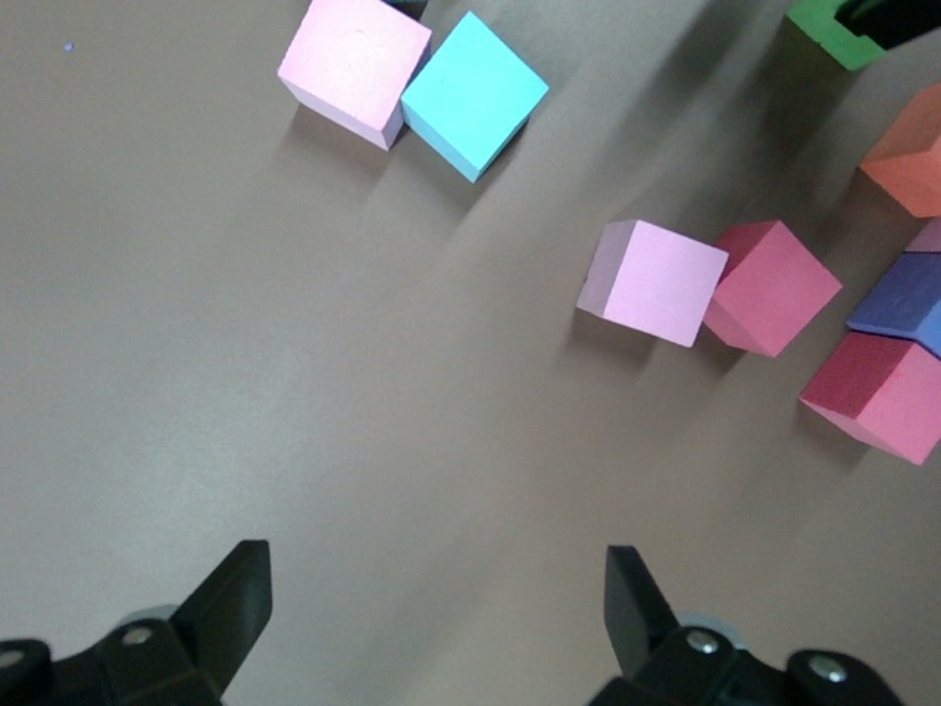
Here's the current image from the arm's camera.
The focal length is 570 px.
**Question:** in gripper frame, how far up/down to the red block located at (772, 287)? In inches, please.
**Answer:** 3.5in up

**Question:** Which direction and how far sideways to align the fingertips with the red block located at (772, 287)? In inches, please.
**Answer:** 7.4in right

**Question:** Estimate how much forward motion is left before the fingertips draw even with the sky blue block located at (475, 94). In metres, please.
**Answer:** ~0.164m

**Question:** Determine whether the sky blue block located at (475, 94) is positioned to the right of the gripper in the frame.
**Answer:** yes

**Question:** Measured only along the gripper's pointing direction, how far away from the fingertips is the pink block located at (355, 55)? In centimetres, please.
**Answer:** ~16.0cm

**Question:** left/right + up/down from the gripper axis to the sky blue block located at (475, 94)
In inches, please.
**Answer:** 0.4in right; 7.6in up

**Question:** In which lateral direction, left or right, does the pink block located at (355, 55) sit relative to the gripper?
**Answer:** left

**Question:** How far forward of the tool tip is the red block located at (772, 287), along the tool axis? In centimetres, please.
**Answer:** ~18.4cm

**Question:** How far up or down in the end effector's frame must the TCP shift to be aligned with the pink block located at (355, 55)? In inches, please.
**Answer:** 8.4in up

